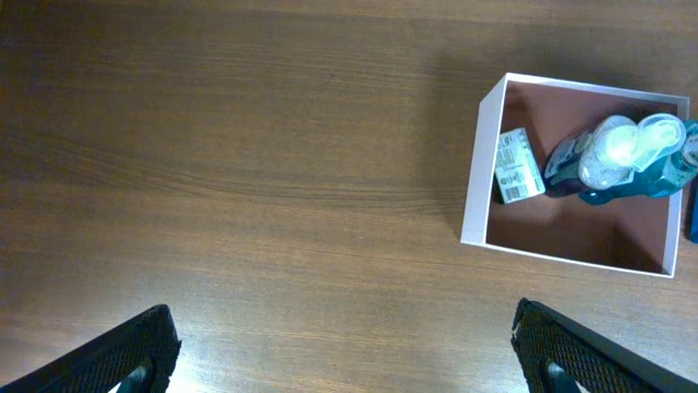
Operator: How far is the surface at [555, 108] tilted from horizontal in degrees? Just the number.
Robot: 88
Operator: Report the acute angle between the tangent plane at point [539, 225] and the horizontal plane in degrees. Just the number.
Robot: 1
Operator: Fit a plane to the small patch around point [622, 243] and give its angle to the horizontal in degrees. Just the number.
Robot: 89
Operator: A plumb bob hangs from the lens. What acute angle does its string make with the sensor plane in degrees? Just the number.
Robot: 83
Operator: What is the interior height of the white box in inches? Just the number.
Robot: 4
